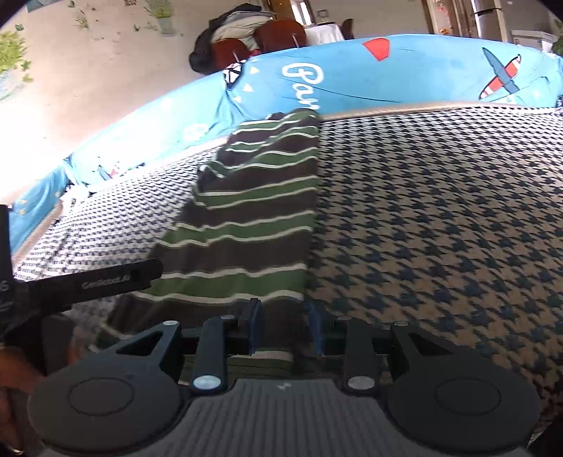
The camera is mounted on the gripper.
Operator: From the spot at pixel (373, 150), how far is the striped garment at (253, 210)? I need it in millimeters. Leave out the unit.
Robot: 198
Operator: Who's farther from the camera here, the spot at pixel (457, 229) or the striped garment at (253, 210)?
Robot: striped garment at (253, 210)
Operator: distance from camera to the spot at pixel (373, 150)? I need it in millimeters. Leave out the unit.
Robot: 354
Operator: Determine whether the spot at pixel (362, 297) is positioned at a distance of less than 100 millimeters from the camera. Answer yes or no.
Robot: No
